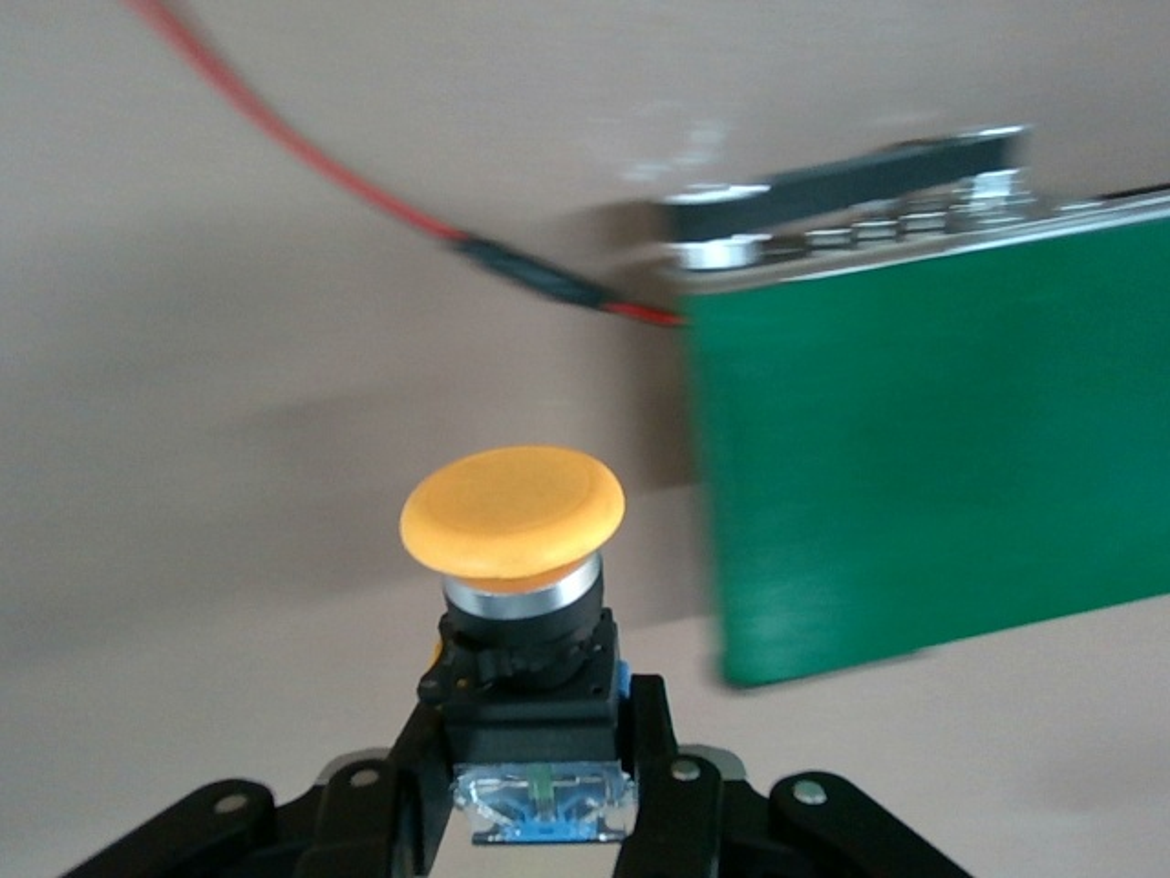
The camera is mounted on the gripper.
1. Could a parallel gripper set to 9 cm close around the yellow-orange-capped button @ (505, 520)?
yes
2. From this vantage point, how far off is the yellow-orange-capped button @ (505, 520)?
It's roughly 4.9 in from the lens.
